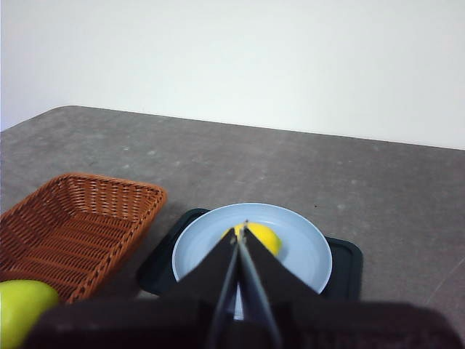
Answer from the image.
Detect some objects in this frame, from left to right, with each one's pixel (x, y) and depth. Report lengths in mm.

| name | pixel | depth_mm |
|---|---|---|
| green apple | [22, 302] | 302 |
| brown wicker basket | [75, 230] | 485 |
| black tray | [155, 275] | 415 |
| light blue plate | [305, 252] | 431 |

